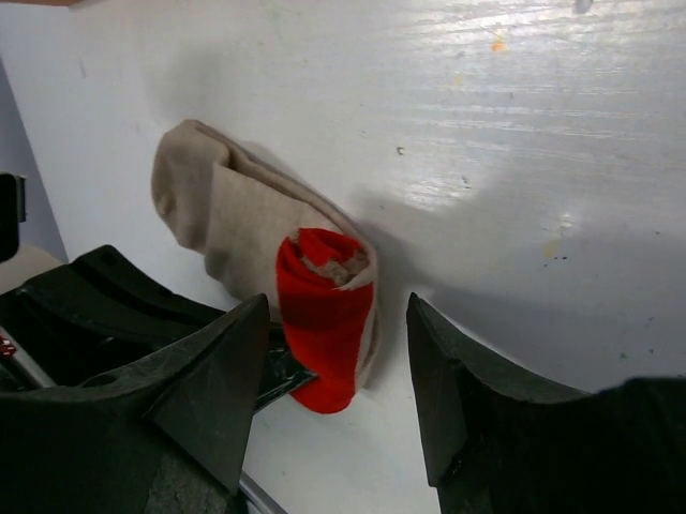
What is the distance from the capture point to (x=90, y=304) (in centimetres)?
17.3

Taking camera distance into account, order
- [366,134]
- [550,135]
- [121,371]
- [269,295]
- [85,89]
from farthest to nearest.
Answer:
[85,89] > [269,295] > [366,134] > [550,135] > [121,371]

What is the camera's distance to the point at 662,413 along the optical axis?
0.105 ft

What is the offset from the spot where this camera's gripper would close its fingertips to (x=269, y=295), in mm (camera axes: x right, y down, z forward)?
(-34, 1, 56)

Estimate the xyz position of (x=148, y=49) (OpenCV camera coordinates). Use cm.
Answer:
(-11.2, -11.3, 23.1)

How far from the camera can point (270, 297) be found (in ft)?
0.67

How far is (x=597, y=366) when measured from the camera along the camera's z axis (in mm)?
121

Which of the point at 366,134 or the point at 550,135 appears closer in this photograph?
the point at 550,135

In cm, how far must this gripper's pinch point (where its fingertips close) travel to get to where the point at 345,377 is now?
3.4

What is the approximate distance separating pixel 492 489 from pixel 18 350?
0.584ft

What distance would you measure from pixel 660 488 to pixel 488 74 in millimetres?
108

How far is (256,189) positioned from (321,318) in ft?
0.24

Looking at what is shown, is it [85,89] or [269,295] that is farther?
[85,89]

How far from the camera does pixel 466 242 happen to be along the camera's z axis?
0.449ft

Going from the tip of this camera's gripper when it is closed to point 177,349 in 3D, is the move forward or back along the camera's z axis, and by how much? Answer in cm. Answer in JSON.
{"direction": "back", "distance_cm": 5.5}

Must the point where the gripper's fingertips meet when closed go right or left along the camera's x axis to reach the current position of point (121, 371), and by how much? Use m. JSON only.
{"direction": "left", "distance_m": 0.040}

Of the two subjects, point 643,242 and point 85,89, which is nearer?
point 643,242

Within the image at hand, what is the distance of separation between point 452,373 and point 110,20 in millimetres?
285

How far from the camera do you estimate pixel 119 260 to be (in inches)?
8.04

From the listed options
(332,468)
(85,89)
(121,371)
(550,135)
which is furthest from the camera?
(85,89)

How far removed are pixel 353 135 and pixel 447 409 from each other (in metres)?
0.10

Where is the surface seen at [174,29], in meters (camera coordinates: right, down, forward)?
(-0.088, -0.112, 0.208)

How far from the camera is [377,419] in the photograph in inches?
7.93

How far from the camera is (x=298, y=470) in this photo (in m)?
0.28

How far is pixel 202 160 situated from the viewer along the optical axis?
0.21 m

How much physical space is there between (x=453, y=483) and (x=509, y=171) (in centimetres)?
8.2

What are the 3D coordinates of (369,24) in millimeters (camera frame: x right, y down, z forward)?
(6, -74, 134)
